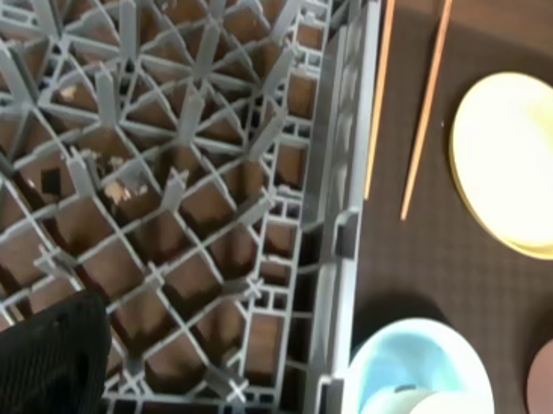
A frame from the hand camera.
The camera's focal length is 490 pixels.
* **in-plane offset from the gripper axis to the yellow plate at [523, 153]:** Right by 187 mm / down by 153 mm.
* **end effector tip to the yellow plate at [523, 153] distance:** 441 mm.
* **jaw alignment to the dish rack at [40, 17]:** Left by 197 mm / up by 6 mm.
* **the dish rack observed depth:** 322 mm.
